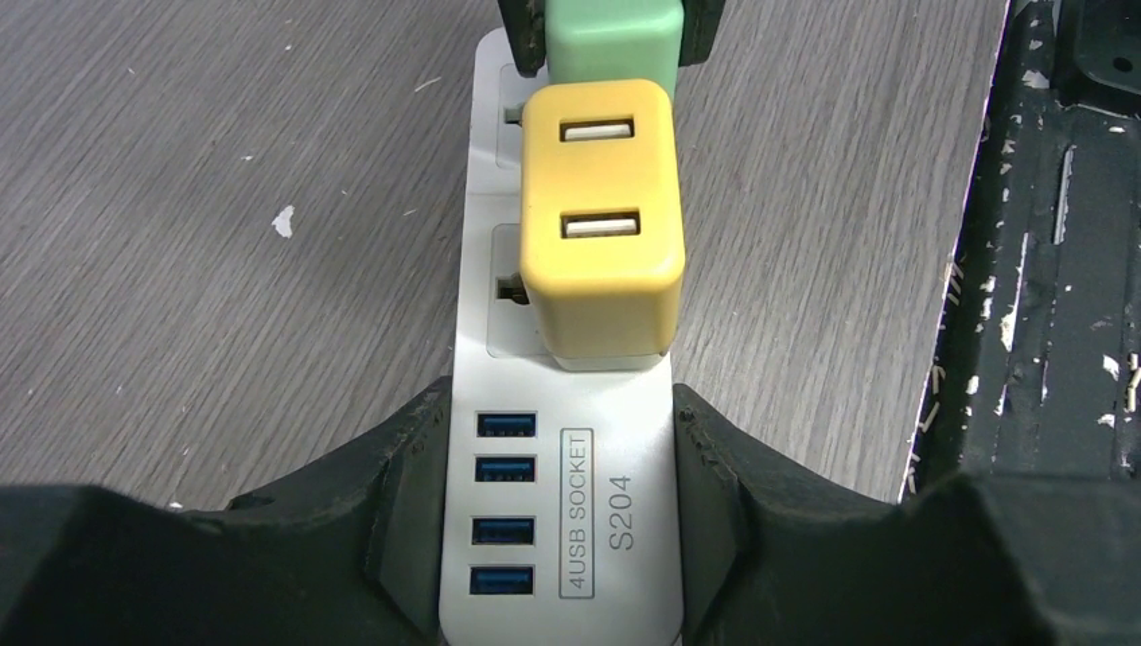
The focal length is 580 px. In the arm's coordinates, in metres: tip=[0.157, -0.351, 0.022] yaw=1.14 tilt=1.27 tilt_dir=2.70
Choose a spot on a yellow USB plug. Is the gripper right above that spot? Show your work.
Yellow USB plug: at (599, 229)
Where the gripper would land: (560, 396)
Gap right in the image: about 0.007 m
Gap up in the image: about 0.007 m
Image right, in the arm's axes = (cos(yaw), sin(yaw)) = (cos(1.14), sin(1.14)) = (0.418, 0.909)
Image up, in the arm's axes = (-sin(yaw), cos(yaw)) = (-0.909, 0.418)
Move = gap right * image right + gap up * image up = 0.007 * (0.418, 0.909) + 0.007 * (-0.909, 0.418) = (-0.003, 0.009) m
Target = tip + move = (0.157, -0.351) + (-0.003, 0.009) = (0.154, -0.342) m
Length of the move = sqrt((-0.003)^2 + 0.009^2) = 0.009 m
Lined up (within 0.02 m)? 0.009 < 0.02, so yes
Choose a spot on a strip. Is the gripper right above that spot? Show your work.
Strip: at (565, 539)
Where the gripper would land: (560, 396)
Gap right in the image: about 0.001 m
Gap up in the image: about -0.036 m
Image right, in the arm's axes = (cos(yaw), sin(yaw)) = (cos(1.14), sin(1.14)) = (0.418, 0.909)
Image up, in the arm's axes = (-sin(yaw), cos(yaw)) = (-0.909, 0.418)
Move = gap right * image right + gap up * image up = 0.001 * (0.418, 0.909) + (-0.036) * (-0.909, 0.418) = (0.033, -0.014) m
Target = tip + move = (0.157, -0.351) + (0.033, -0.014) = (0.190, -0.365) m
Length of the move = sqrt(0.033^2 + (-0.014)^2) = 0.036 m
Lined up (within 0.02 m)? 0.036 >= 0.02, so no
